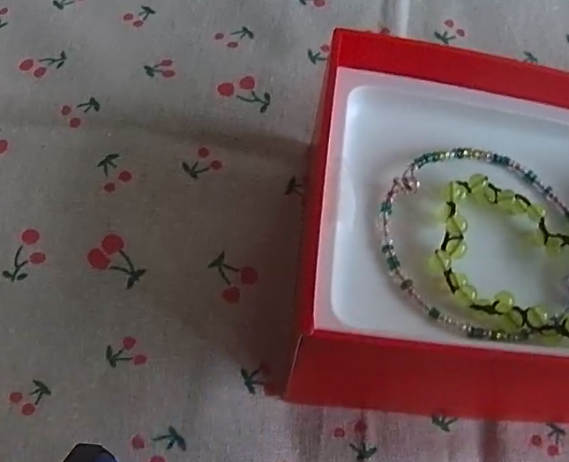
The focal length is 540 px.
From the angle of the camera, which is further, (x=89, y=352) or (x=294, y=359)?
(x=89, y=352)

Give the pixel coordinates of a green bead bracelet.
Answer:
[491,276]

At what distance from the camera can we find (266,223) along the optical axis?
20.7cm

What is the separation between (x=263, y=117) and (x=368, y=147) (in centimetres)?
5.5

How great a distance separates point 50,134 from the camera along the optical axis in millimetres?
214

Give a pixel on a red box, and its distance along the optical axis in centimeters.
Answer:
[535, 384], 15.0 centimeters

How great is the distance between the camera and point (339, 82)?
0.608ft

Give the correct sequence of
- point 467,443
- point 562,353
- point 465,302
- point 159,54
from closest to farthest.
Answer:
point 562,353 < point 465,302 < point 467,443 < point 159,54

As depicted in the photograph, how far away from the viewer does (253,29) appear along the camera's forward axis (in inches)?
9.52

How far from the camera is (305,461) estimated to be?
0.573 ft

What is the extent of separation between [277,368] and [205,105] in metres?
0.094

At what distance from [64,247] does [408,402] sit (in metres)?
0.113

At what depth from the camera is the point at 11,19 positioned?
0.242 metres

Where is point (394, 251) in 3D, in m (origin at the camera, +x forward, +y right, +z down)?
(0.168, 0.029, 0.005)

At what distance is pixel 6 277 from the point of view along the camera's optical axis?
0.617 ft

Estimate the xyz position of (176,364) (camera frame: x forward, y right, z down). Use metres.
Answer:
(0.182, -0.031, 0.038)

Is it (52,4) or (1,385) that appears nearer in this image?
(1,385)

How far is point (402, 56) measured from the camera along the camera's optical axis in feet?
0.600

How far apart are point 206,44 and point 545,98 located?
124 mm
